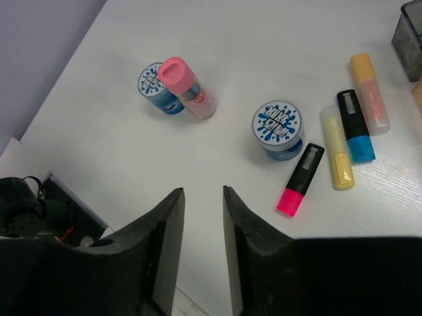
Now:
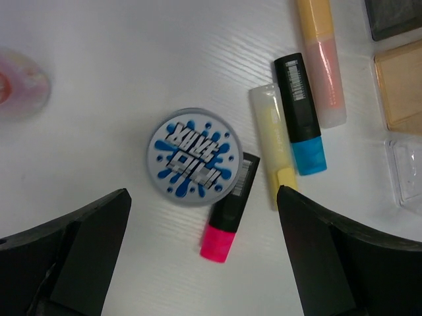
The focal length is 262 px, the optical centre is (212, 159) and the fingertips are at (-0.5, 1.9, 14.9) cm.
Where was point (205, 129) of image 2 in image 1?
[283, 109]
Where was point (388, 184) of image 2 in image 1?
out of view
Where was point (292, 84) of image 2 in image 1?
[346, 105]
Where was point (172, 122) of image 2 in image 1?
[268, 105]
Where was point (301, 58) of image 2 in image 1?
[354, 92]
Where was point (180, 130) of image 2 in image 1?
[271, 109]
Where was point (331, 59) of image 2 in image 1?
[374, 91]
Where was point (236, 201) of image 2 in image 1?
[305, 172]
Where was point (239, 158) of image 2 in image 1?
[300, 124]
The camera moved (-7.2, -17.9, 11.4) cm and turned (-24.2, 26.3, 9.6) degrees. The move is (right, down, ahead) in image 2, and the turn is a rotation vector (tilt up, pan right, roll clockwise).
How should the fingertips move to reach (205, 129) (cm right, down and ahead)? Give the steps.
Same point in image 1: (283, 109)
Lens distortion: small
Corrected for the turn = (283, 109) rotated by (24.2, -26.3, -9.6) degrees = (139, -28)
Disparity in y = -28 - 129 = -157 px
Pixels from centre = -28 - 159 = -187 px
Depth = (focal length × move down - pixels from centre × move ahead) / disparity = (262 × (-17.9) - (-187) × 11.4) / (-157) = (-4689.8 - (-2131.8)) / (-157) = -2558 / (-157) = 16.3 cm
Right of the camera = (x - centre x) × depth / focal length = (205 - 212) × 16.3 / 262 = -0.4 cm
Down from the camera = (y - centre y) × depth / focal length = (129 - 159) × 16.3 / 262 = -1.9 cm
Offset = (right, down, depth) - fingertips = (-0.4, -1.9, 16.3) - (-0.5, 1.9, 14.9) = (0.1, -3.8, 1.4) cm
Would the fingertips close on that exact spot? no
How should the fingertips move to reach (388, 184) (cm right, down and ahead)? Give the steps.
Same point in image 1: out of view, so can't triangulate
Depth by eye ≈ 25.6 cm
Right of the camera ≈ 17.5 cm
Down from the camera ≈ 2.5 cm
Offset = (right, down, depth) - fingertips = (17.5, 2.5, 25.6) - (-0.5, 1.9, 14.9) = (18.0, 0.6, 10.7) cm
Would the fingertips close on that exact spot? no
